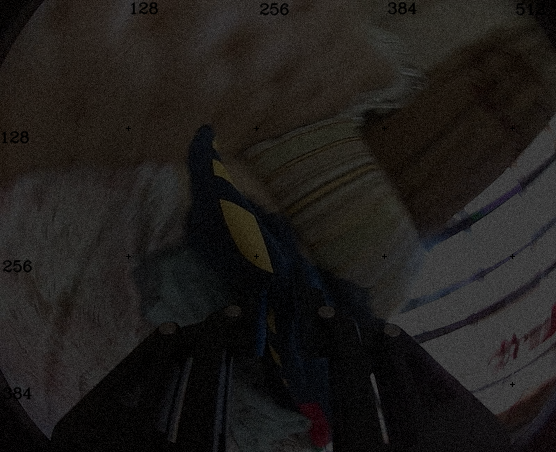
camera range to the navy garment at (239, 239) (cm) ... 10.8
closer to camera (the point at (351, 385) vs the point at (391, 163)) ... point at (351, 385)
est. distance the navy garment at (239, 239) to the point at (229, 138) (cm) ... 37.0
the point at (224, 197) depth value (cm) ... 11.2
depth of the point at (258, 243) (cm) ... 11.0
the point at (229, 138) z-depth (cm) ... 41.4
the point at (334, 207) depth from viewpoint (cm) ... 43.2
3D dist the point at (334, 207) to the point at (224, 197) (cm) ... 35.3
